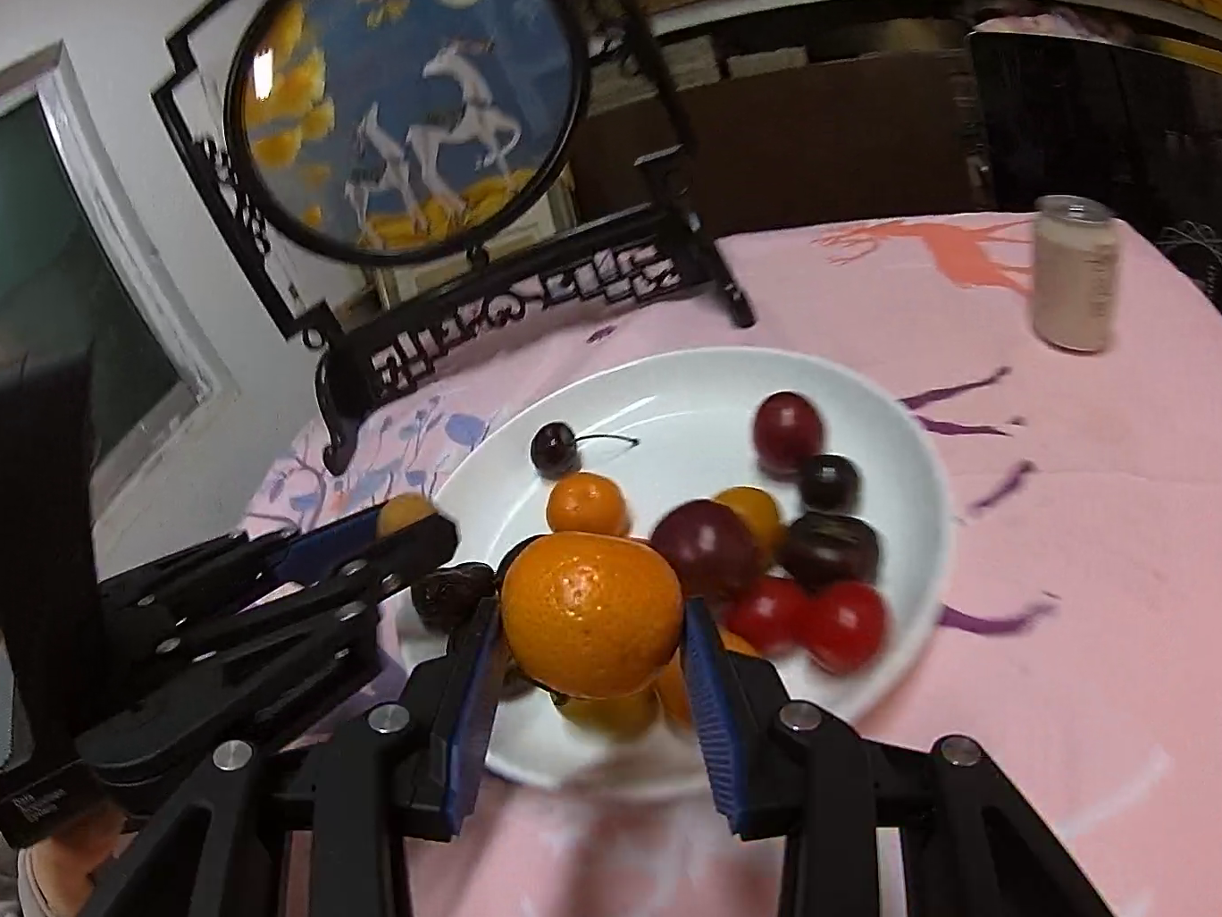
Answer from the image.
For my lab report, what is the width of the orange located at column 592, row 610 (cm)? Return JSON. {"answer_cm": 3.9}
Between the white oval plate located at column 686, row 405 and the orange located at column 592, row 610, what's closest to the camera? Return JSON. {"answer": "orange"}
